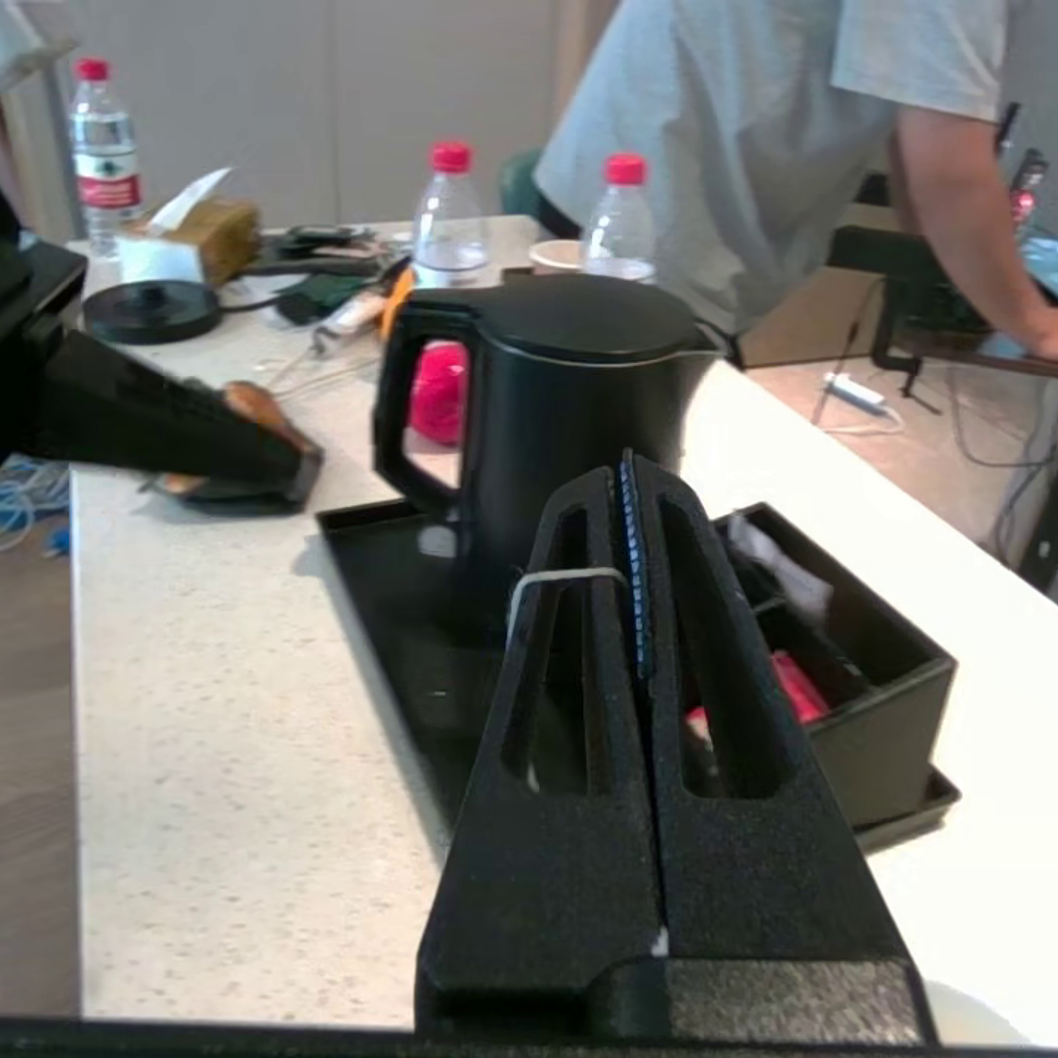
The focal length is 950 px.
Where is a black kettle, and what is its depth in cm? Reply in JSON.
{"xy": [588, 347], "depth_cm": 48.4}
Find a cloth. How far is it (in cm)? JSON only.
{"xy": [751, 93], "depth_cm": 108.5}
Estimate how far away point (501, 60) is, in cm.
207.9
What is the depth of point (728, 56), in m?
1.066
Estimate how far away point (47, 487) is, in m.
2.100
